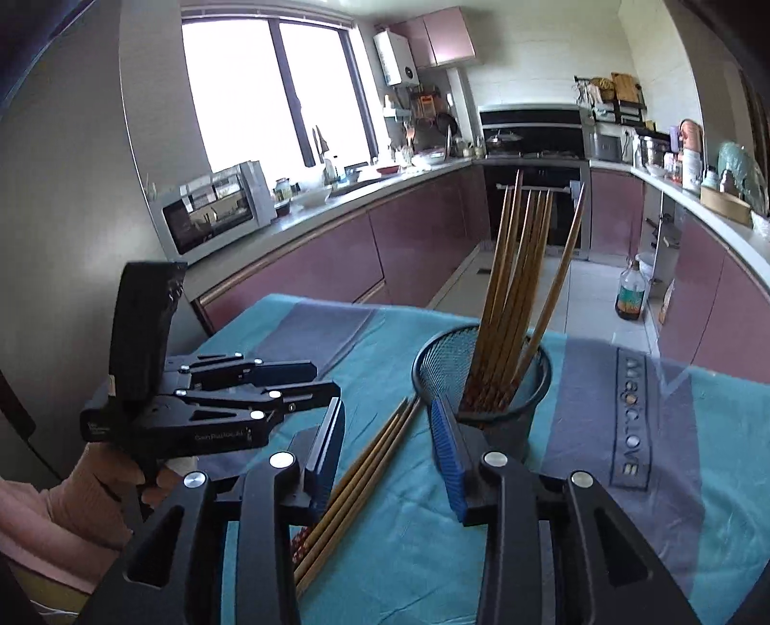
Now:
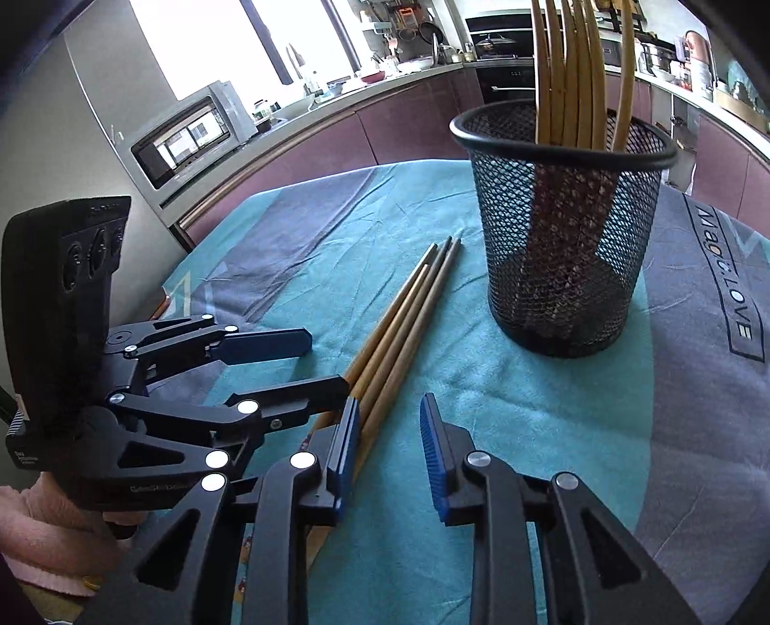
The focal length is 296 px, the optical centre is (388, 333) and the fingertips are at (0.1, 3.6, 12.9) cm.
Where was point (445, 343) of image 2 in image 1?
[400, 471]
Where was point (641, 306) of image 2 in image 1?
[539, 456]
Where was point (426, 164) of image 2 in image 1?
[411, 314]
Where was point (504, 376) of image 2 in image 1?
[431, 496]
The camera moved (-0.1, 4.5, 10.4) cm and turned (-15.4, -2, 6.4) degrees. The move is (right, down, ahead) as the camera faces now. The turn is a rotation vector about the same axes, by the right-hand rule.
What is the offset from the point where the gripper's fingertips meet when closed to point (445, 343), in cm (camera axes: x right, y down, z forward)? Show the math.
In image 1: (400, 471)
Lens distortion: too large to triangulate
Depth ≈ 15.2 cm
Right of the camera = (x - centre x) · depth / focal length = (445 - 388) · 15.2 / 296 = 2.9 cm
Down from the camera = (y - centre y) · depth / focal length = (343 - 333) · 15.2 / 296 = 0.5 cm
From the fingertips = (right, down, depth) - fingertips = (2.9, 0.5, 15.2) - (0.1, 3.6, 12.9) = (2.8, -3.1, 2.3) cm
Between the fingers? no
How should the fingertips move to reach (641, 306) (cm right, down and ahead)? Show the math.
In image 1: (539, 456)
Lens distortion: too large to triangulate
Depth ≈ 12.0 cm
Right of the camera ≈ 14.2 cm
Down from the camera ≈ -1.5 cm
From the fingertips = (right, down, depth) - fingertips = (14.2, -1.5, 12.0) - (0.1, 3.6, 12.9) = (14.1, -5.1, -0.9) cm
Between the fingers? no
